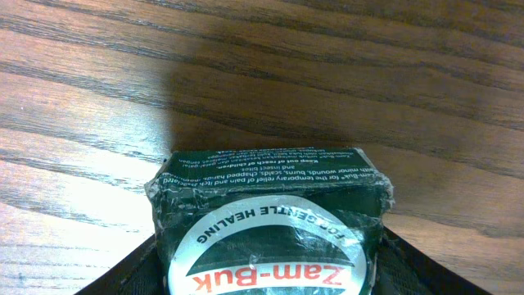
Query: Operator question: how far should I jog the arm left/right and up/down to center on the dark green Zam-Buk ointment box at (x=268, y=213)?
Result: Right 0.2 cm, up 2.9 cm.
